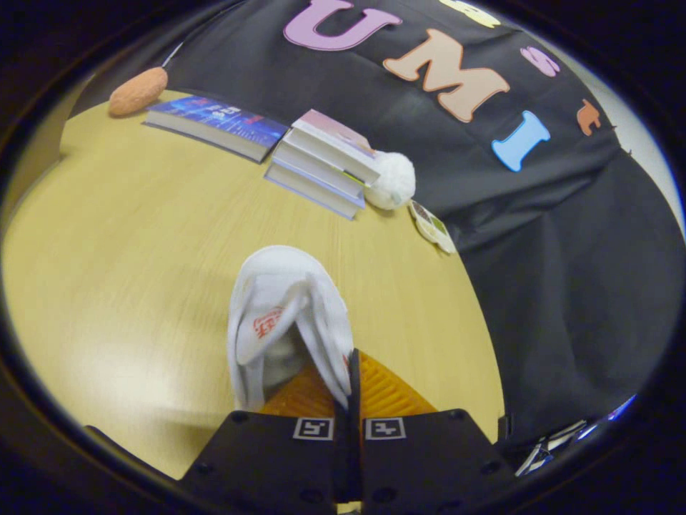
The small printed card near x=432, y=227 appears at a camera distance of 58cm.
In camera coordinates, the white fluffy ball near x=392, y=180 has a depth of 42cm.
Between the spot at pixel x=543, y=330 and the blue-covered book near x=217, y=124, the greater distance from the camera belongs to the spot at pixel x=543, y=330.
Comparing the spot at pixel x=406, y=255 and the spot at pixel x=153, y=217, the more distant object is the spot at pixel x=406, y=255.
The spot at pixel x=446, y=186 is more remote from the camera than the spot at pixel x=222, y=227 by 52cm.
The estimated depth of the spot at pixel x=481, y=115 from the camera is 53cm.
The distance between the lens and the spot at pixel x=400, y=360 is 24cm.
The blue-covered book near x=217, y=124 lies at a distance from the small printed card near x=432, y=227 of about 55cm.
